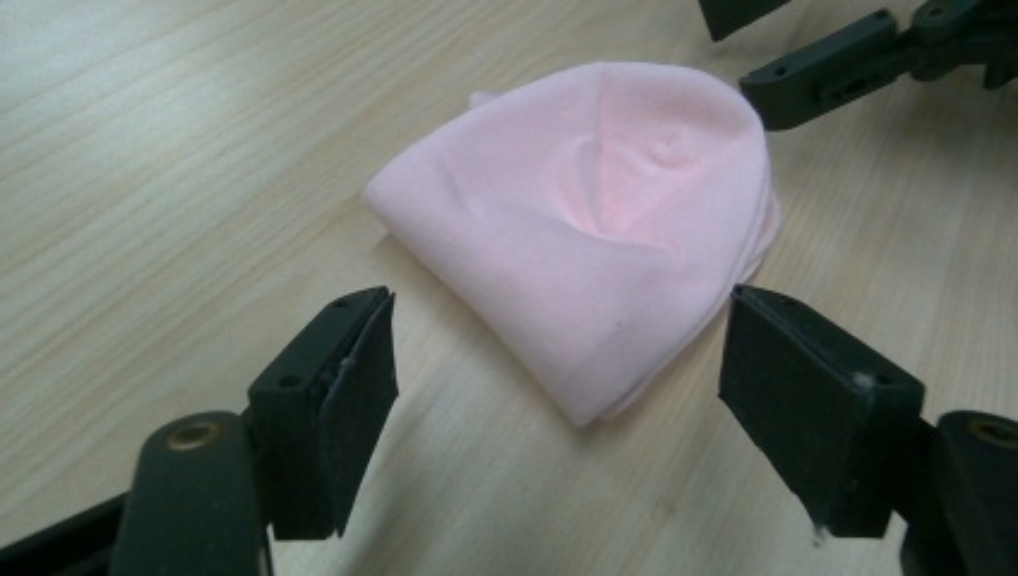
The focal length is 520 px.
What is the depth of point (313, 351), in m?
0.074
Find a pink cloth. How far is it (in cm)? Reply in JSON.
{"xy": [582, 205], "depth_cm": 14.0}
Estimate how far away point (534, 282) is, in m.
0.116
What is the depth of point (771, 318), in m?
0.081
